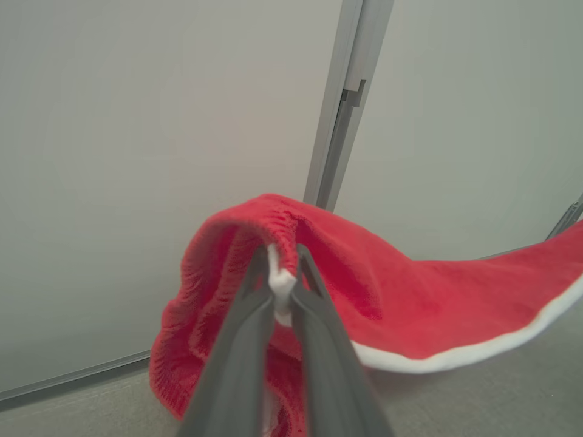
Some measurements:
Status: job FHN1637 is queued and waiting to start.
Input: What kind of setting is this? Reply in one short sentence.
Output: It is an indoor space with a grey floor and plain pale panels.
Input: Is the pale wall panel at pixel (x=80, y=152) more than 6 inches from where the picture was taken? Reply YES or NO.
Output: YES
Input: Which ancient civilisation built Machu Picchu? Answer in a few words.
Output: The Inca civilisation
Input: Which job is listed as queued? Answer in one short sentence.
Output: The queued job is FHN1637.
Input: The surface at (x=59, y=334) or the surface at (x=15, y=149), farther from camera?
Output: the surface at (x=59, y=334)
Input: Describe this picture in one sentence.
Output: A gripper with two dark grey fingers pinches a piece of red fabric with a white edge, in front of pale panels.
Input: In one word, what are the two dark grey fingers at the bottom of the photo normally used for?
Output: Gripping
